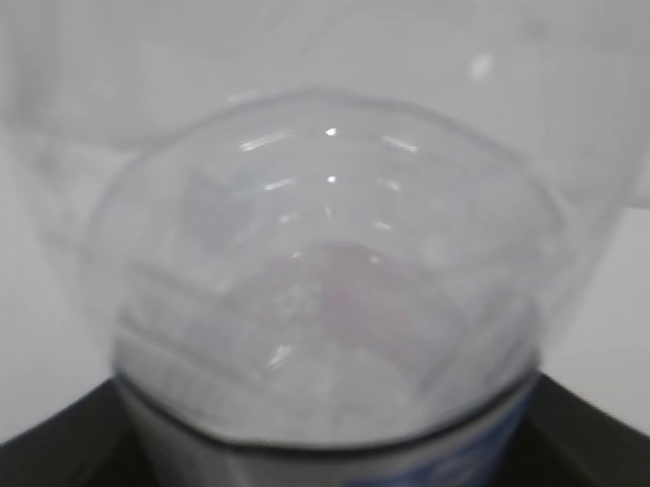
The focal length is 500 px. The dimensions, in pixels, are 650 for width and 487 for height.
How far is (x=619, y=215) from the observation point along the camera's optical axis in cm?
36.3

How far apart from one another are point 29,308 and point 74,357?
47 millimetres

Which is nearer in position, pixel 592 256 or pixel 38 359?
pixel 38 359

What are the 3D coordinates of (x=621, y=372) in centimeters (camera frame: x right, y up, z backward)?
(15.1, -7.6, -25.8)

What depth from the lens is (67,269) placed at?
0.299m

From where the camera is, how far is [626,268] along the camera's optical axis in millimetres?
320

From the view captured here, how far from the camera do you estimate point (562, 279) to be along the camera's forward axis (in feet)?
1.016

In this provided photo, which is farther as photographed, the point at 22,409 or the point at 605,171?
the point at 605,171

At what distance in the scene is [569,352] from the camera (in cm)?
26.7

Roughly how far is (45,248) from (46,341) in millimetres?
78

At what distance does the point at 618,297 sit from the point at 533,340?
0.232ft

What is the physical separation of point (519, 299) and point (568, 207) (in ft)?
0.371

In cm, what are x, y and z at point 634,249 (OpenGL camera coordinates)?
(20.5, -1.6, -33.5)

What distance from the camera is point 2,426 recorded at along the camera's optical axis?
224 millimetres

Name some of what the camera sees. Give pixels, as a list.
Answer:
- bottle (326, 255)

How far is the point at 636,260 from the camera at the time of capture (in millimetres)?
326

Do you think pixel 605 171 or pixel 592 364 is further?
pixel 605 171

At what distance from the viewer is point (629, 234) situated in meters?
0.347
